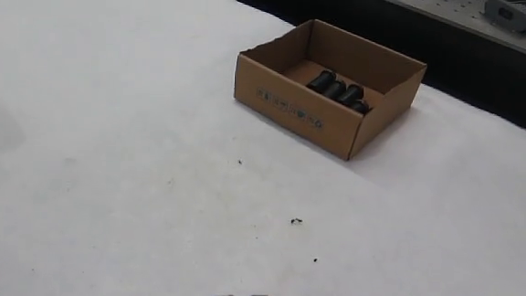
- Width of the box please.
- 18.7 cm.
